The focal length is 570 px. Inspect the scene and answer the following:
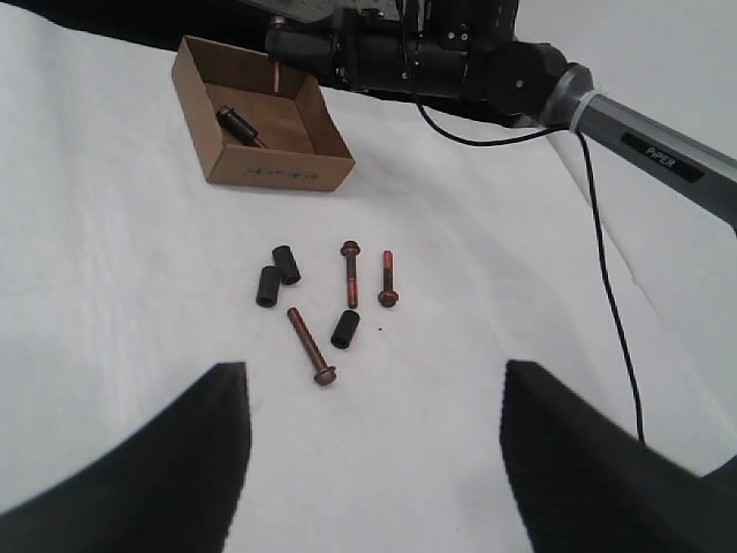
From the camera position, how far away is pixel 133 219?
475mm

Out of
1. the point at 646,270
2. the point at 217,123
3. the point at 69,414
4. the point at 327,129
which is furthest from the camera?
the point at 646,270

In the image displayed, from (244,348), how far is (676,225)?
26.86 inches

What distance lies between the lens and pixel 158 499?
7.3 cm

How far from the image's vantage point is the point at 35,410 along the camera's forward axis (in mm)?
359

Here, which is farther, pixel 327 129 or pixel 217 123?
pixel 327 129

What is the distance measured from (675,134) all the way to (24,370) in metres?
0.493

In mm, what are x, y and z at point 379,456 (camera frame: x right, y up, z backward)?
(8, -169, -469)

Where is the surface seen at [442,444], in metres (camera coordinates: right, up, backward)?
(0.066, -0.172, -0.511)

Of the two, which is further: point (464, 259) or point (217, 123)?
point (464, 259)

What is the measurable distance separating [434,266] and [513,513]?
263mm

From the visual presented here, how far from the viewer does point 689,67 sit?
32.69 inches

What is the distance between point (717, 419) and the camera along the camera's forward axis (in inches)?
30.99

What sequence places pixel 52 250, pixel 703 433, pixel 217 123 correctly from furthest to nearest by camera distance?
pixel 703 433 → pixel 217 123 → pixel 52 250

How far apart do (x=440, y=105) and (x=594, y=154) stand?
27.8cm

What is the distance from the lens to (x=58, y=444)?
355 millimetres

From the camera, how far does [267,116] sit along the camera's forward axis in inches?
25.36

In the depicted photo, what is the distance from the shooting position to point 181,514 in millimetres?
82

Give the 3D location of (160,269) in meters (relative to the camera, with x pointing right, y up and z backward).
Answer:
(-0.169, -0.014, -0.462)

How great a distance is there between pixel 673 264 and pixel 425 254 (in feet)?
1.410

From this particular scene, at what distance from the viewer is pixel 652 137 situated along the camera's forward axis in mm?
443

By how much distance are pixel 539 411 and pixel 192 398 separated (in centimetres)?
5.9

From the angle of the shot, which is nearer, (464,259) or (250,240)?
(250,240)
